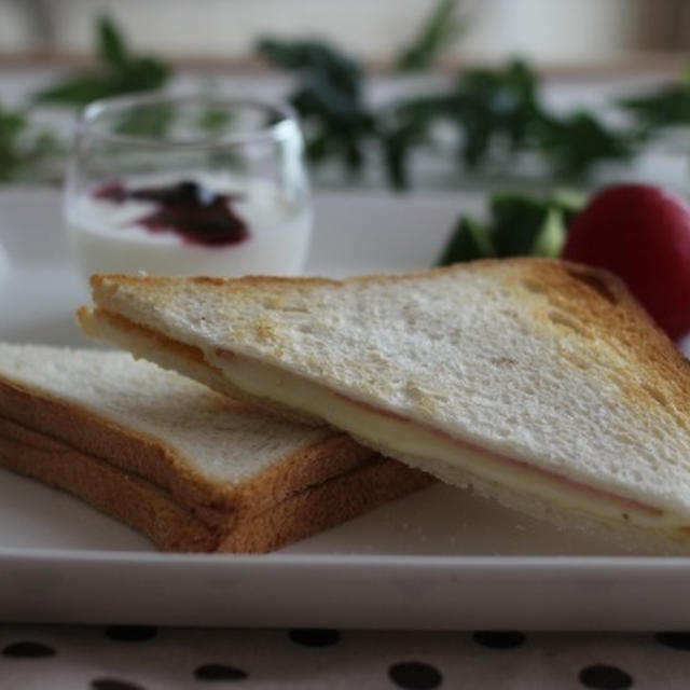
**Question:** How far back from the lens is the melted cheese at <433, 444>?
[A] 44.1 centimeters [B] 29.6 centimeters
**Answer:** [A] 44.1 centimeters

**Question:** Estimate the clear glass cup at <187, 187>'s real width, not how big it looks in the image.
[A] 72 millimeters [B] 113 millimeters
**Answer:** [A] 72 millimeters

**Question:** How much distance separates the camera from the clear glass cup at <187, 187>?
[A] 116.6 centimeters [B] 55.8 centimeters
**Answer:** [B] 55.8 centimeters

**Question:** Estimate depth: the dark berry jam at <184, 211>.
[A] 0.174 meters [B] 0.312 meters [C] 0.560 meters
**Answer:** [C] 0.560 meters

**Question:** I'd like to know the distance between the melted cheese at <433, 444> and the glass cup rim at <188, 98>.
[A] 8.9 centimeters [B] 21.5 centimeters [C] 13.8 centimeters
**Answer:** [B] 21.5 centimeters

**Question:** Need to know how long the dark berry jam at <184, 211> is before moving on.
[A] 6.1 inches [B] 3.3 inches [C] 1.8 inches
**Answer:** [C] 1.8 inches

